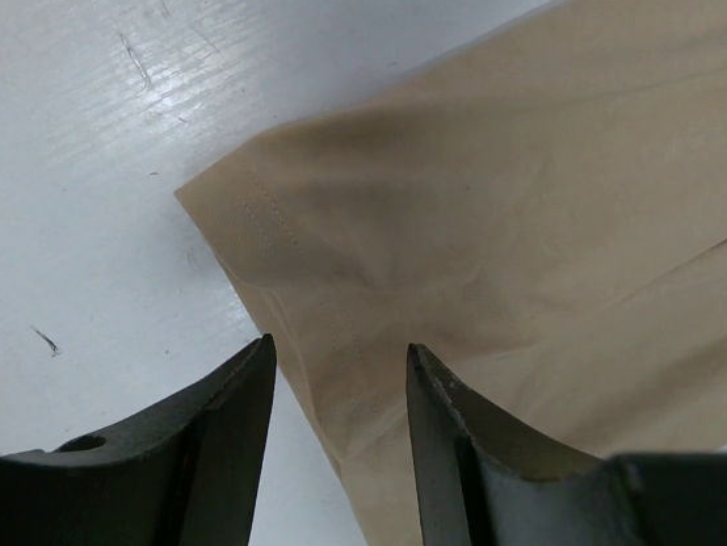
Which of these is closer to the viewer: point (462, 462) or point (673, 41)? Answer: point (462, 462)
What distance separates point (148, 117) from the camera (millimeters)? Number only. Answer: 164
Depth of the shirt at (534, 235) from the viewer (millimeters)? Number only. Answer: 197
